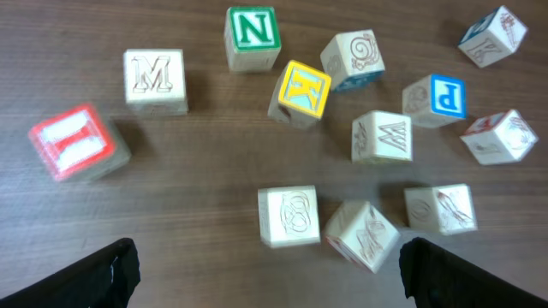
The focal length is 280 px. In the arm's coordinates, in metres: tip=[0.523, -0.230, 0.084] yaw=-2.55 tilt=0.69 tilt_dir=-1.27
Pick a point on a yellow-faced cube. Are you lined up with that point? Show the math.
Yellow-faced cube: at (301, 91)
Where the gripper would land, going straight down: (240, 233)
Offset right in the image ≈ 0.031 m
Offset up in the image ≈ 0.088 m
Image right, in the arm's axes = (cos(yaw), sin(yaw)) = (cos(-2.55), sin(-2.55)) = (-0.830, -0.558)
Image up, in the arm's axes = (-sin(yaw), cos(yaw)) = (0.558, -0.830)
Move = offset right × image right + offset up × image up = 0.031 × (-0.830, -0.558) + 0.088 × (0.558, -0.830) = (0.023, -0.090) m
Target = tip + move = (0.523, -0.230) + (0.023, -0.090) = (0.546, -0.320) m
Distance to move = √(0.023² + (-0.090)²) = 0.093 m
Lined up (within 0.02 m)? 0.093 ≥ 0.02, so no
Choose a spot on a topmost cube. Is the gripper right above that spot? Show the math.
Topmost cube: at (490, 42)
Where the gripper would land, going straight down: (240, 233)
Offset right in the image ≈ 0.198 m
Offset up in the image ≈ 0.153 m
Image right, in the arm's axes = (cos(yaw), sin(yaw)) = (cos(-2.55), sin(-2.55)) = (-0.830, -0.558)
Image up, in the arm's axes = (-sin(yaw), cos(yaw)) = (0.558, -0.830)
Move = offset right × image right + offset up × image up = 0.198 × (-0.830, -0.558) + 0.153 × (0.558, -0.830) = (-0.079, -0.237) m
Target = tip + move = (0.523, -0.230) + (-0.079, -0.237) = (0.444, -0.467) m
Distance to move = √((-0.079)² + (-0.237)²) = 0.250 m
Lined up (within 0.02 m)? 0.250 ≥ 0.02, so no
